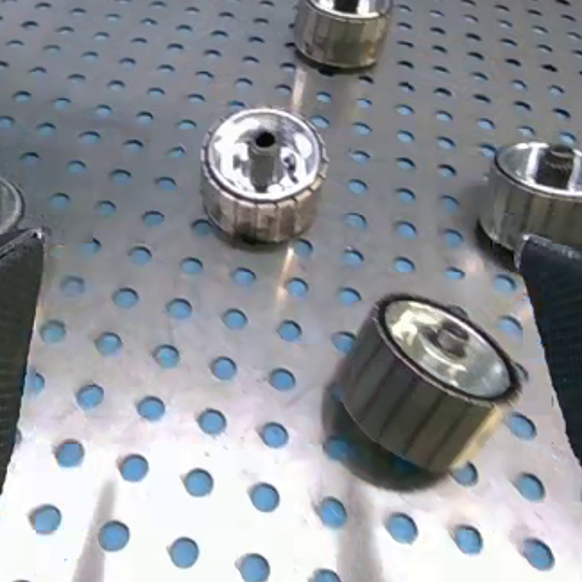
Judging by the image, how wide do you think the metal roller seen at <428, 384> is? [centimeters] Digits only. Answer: 3.5
